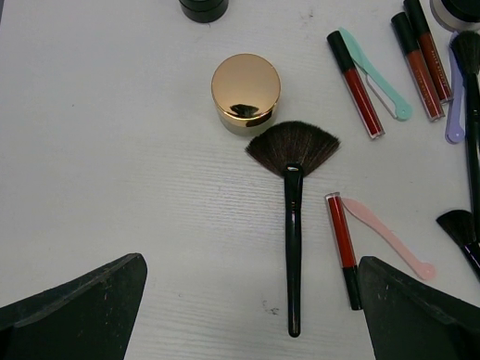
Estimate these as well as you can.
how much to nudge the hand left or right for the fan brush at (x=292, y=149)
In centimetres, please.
2.9 centimetres right
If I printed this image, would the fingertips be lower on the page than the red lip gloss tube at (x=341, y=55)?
yes
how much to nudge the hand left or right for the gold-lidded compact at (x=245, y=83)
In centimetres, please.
1.1 centimetres left
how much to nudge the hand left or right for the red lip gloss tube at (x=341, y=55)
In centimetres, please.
7.3 centimetres right
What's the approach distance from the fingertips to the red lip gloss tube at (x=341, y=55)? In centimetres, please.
23.8 centimetres
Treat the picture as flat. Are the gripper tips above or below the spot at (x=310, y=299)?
above
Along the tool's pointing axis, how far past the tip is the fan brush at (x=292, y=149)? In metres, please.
0.168 metres
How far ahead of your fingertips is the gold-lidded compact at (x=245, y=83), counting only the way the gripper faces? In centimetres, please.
18.2 centimetres
